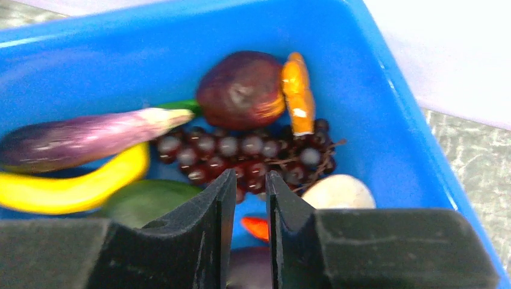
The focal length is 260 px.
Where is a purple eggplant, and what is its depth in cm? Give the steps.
Pixel: (53, 146)
Edge pixels: (93, 116), (99, 158)
Size in pixels = √((99 - 93)² + (158 - 116)²) = 42 px
Physical size ≈ 3.7 cm
Depth = focal length · physical size / size in pixels = 260 · 3.7 / 42 = 22.9 cm
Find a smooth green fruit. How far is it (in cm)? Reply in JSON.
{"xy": [147, 198], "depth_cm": 21.5}
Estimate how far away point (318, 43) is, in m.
0.244
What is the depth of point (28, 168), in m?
0.221
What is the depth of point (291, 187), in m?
0.248
